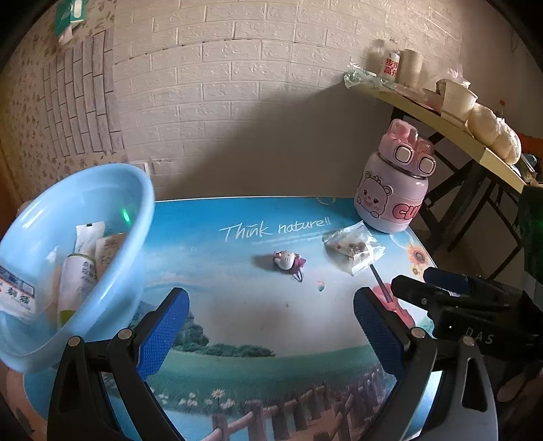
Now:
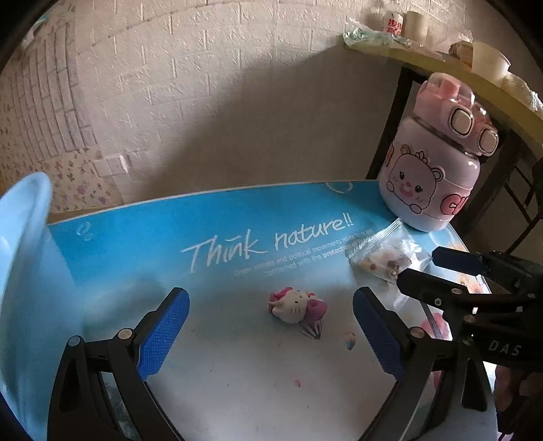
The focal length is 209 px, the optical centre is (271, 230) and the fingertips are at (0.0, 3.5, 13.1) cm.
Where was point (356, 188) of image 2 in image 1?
[338, 202]
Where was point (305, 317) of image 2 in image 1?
[293, 266]
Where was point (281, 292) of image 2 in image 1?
[280, 252]
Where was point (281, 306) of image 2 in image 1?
[280, 257]
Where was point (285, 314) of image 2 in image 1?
[282, 262]
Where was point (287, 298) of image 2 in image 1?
[283, 254]
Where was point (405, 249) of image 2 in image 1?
[362, 237]
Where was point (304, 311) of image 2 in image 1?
[292, 262]
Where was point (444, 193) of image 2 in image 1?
[394, 203]
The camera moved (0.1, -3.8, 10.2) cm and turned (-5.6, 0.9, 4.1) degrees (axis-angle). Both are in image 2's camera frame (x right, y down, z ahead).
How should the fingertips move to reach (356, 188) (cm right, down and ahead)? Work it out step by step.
In image 1: (338, 202)
Lens distortion: too large to triangulate
Depth ≈ 22.5 cm
Right of the camera ≈ 9.9 cm
Down from the camera ≈ -4.8 cm
Offset = (right, down, depth) − fingertips = (9.9, -4.8, 22.5) − (0.0, 3.5, 13.1) = (9.9, -8.3, 9.4) cm
Between the fingers? no
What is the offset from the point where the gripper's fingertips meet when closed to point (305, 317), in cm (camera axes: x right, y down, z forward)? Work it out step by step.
In image 1: (293, 266)
Lens distortion: too large to triangulate
Depth ≈ 11.5 cm
Right of the camera ≈ 2.0 cm
Down from the camera ≈ 5.2 cm
Offset = (right, down, depth) − fingertips = (2.0, 5.2, 11.5) − (0.0, 3.5, 13.1) = (2.0, 1.7, -1.6) cm
Between the fingers? maybe
